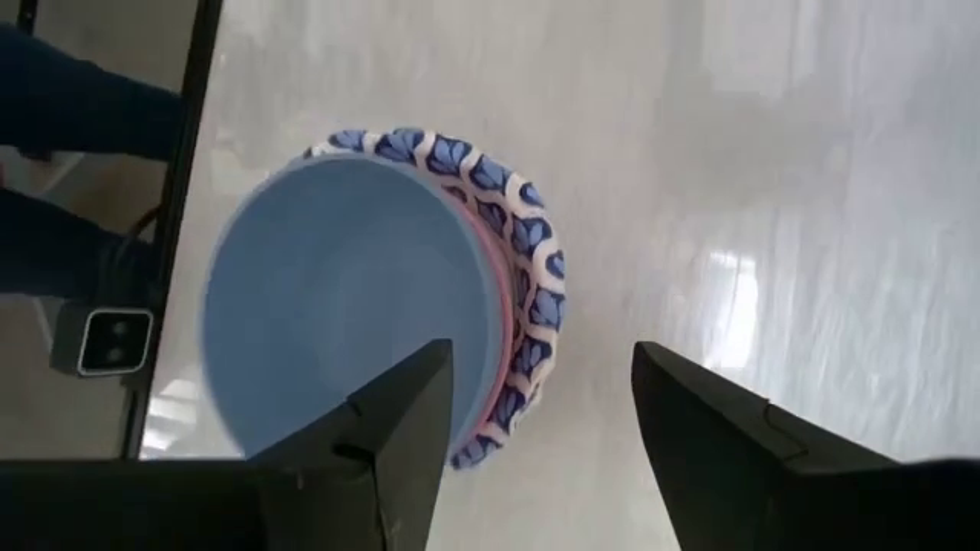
Input: Compared with the jaws, is the blue bowl seen at [328, 329] on the left or the right?
Output: Left, that's it.
Input: Would the blue bowl seen at [328, 329] remain out ahead of the end effector after it moves 350 millimetres forward?
Output: no
